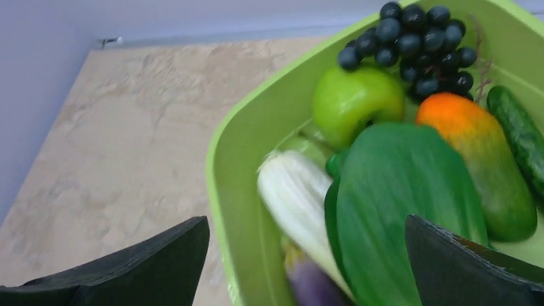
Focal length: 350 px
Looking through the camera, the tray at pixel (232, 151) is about 12.2 inches away.
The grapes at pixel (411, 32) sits 7.1 inches from the gripper's fingertips.
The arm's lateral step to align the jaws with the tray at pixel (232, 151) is 2.5 inches to the left.
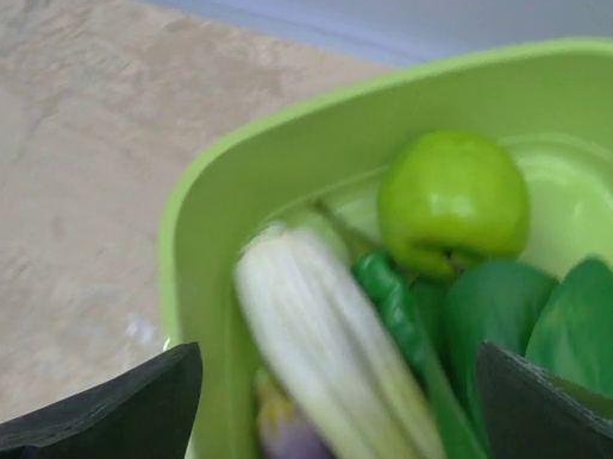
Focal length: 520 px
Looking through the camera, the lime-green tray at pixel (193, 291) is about 9.5 inches away.
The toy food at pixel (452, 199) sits 4.6 inches from the gripper's fingertips.
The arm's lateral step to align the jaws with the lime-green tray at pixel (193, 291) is 2.6 inches to the left.
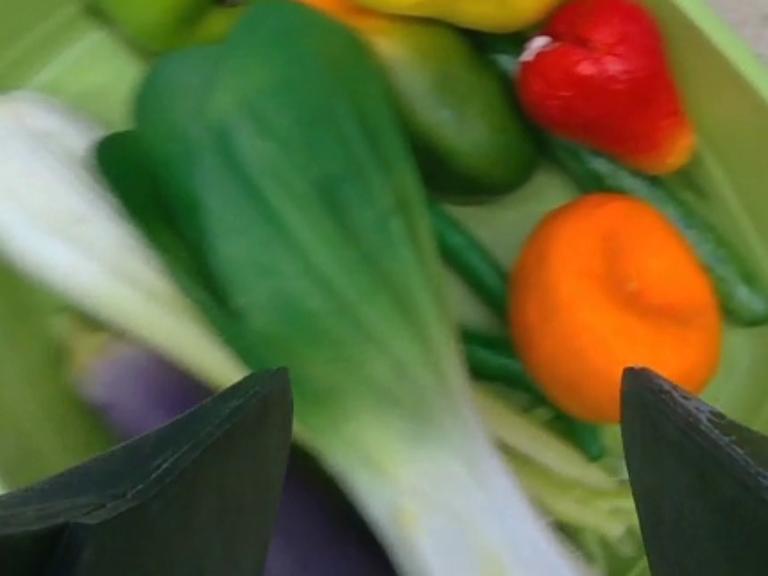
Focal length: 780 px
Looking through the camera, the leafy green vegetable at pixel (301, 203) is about 9.0 inches away.
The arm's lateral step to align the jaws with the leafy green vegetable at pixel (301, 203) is 1.8 inches to the left.
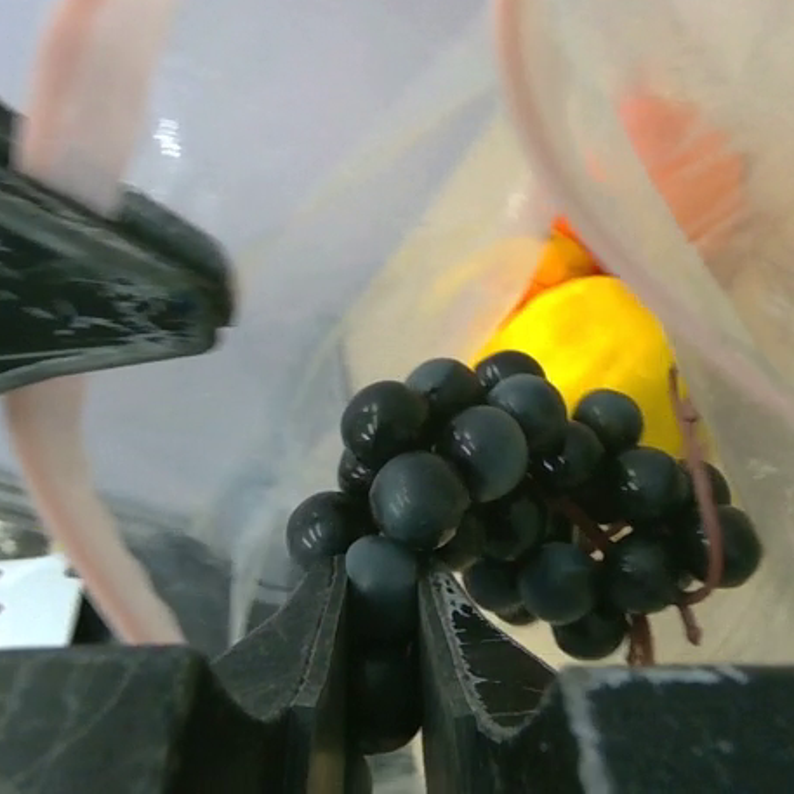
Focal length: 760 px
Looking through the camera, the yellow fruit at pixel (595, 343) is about 9.8 inches away.
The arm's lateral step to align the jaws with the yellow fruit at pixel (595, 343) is 2.7 inches to the right.
